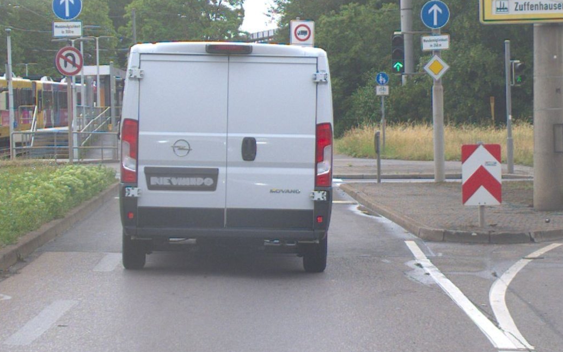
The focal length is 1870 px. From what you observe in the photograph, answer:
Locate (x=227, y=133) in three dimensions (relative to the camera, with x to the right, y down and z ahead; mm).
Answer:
(-488, -387, 16976)

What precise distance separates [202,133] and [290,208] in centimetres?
105

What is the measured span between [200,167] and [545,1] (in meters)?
12.5

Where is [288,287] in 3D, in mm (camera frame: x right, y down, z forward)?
(65, 976, 16519)

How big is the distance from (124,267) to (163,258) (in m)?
0.98

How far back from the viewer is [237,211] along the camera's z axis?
1700cm

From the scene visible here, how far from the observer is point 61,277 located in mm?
16897

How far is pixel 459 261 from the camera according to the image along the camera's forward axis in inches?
761

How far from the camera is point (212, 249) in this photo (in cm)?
1787

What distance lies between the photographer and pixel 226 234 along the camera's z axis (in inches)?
668

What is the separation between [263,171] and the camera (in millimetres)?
17001

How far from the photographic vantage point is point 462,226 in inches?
912

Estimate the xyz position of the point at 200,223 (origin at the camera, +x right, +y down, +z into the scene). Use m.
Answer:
(-0.74, 0.43, 16.94)

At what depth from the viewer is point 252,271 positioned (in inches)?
704

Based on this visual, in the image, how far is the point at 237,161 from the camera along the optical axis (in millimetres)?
16977
